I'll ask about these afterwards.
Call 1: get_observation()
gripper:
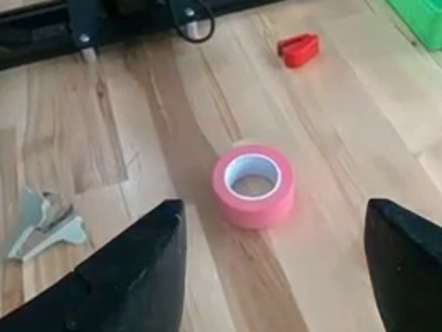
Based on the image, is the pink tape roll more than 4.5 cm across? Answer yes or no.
yes

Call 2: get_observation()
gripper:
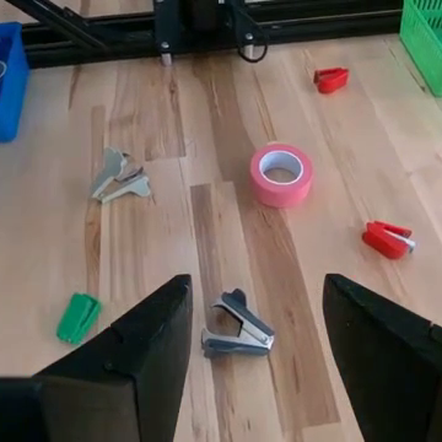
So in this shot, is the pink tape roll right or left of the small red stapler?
left

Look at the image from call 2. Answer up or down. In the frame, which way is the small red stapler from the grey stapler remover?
up

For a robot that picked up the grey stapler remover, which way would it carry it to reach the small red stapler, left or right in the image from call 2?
right

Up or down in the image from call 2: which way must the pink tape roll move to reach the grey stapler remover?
down

